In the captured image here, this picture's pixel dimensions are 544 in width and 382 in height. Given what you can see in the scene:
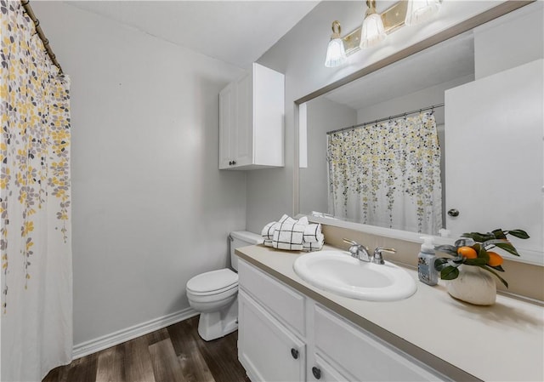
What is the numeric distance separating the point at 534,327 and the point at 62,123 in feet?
7.75

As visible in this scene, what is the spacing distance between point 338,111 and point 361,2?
1.93 feet

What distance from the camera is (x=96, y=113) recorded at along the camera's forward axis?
5.19 ft

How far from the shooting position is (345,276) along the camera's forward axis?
1.12 metres

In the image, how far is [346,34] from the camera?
133 centimetres

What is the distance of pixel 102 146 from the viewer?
1605 millimetres

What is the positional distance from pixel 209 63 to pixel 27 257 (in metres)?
1.94

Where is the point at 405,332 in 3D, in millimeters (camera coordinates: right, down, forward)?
(358, 378, 585)

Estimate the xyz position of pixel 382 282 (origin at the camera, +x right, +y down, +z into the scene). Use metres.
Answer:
(0.49, 0.40, 0.96)

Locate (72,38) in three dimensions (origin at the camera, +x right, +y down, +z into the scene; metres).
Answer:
(-1.38, -1.05, 1.52)

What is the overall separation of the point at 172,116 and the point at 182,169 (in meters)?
0.47

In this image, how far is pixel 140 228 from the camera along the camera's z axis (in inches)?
69.0

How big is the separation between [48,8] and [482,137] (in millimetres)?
2555

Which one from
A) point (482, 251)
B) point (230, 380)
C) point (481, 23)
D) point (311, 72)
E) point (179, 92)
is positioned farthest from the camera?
point (179, 92)

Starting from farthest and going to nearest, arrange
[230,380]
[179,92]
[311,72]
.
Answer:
[179,92] > [311,72] > [230,380]

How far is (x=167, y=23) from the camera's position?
5.55 ft

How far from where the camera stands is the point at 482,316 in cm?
65

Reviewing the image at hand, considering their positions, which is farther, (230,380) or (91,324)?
(91,324)

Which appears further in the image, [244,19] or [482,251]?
[244,19]

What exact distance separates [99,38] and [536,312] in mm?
2724

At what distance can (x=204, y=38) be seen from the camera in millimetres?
1861

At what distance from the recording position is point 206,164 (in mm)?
2074

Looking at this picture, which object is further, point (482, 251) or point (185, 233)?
point (185, 233)
